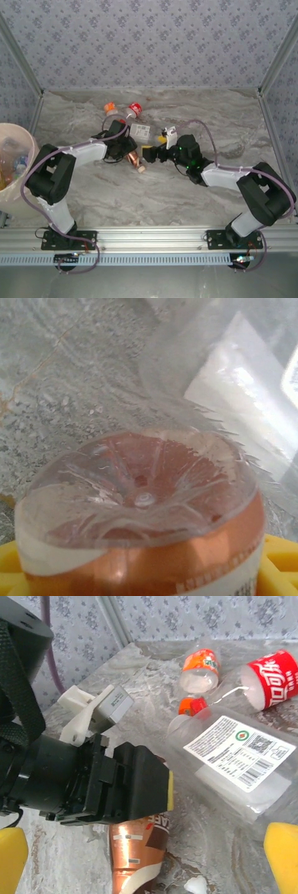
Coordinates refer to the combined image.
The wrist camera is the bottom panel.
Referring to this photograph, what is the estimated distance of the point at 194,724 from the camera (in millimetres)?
275

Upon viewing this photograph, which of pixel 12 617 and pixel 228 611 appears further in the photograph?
pixel 228 611

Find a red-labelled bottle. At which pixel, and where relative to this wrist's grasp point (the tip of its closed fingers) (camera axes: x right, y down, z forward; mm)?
(269, 677), offset (141, -114, 189)

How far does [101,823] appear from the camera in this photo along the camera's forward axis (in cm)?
17.2

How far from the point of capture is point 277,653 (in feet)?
0.960

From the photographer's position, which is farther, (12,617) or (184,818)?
(184,818)

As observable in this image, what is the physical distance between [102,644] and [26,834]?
0.580m

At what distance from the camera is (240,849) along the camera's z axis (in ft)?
0.707

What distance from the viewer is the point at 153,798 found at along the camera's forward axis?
19.0 cm

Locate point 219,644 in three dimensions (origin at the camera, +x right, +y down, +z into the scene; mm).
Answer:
(145, -207, 499)

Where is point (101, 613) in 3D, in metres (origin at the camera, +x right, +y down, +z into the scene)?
(-0.137, -0.380, 0.689)

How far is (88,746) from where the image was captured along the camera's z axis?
174 mm

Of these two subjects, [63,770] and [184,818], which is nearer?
[63,770]

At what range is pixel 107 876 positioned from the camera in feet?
0.794

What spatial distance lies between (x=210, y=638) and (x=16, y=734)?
0.533 m

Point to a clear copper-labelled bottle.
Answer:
[136,845]

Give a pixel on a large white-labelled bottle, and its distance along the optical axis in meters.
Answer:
(247, 764), 0.214 meters

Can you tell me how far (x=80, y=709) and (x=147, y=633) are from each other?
547mm

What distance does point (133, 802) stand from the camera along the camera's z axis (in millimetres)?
177

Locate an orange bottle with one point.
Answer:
[201,666]

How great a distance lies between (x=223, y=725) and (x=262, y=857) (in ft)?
0.420
